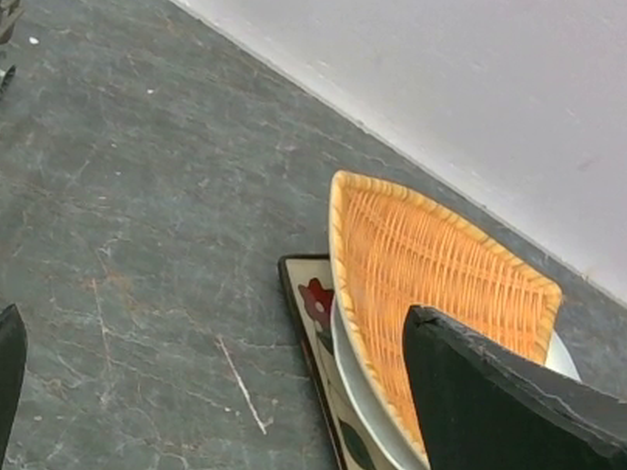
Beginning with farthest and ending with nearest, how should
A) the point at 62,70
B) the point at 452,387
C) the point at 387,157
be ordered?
the point at 387,157 → the point at 62,70 → the point at 452,387

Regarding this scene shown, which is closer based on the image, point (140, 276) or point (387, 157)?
point (140, 276)

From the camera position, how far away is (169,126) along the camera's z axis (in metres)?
0.521

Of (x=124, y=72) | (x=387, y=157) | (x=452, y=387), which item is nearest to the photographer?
(x=452, y=387)

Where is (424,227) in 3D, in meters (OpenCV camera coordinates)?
(0.076, -0.005, 0.490)

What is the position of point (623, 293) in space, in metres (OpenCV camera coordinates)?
(0.304, 0.059, 0.713)

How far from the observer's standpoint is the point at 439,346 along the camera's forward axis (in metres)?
0.130

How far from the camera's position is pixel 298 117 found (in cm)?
61.1

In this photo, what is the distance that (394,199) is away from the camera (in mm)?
466

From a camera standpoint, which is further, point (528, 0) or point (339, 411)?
point (528, 0)

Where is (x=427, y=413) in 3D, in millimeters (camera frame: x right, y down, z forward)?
(22, 35, 137)

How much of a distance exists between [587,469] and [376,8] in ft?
1.876

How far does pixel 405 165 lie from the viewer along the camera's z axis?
65.2 cm

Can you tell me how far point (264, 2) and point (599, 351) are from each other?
0.439 m

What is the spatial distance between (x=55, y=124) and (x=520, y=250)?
0.435 m

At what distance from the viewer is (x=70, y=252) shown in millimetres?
412

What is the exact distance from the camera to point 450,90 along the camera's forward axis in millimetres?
635

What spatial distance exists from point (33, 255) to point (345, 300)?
192 millimetres

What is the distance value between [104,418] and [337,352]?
0.141m

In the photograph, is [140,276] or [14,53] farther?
[14,53]

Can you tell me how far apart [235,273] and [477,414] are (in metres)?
0.368

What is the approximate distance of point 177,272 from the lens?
445mm

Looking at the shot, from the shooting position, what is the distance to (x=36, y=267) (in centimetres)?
39.3
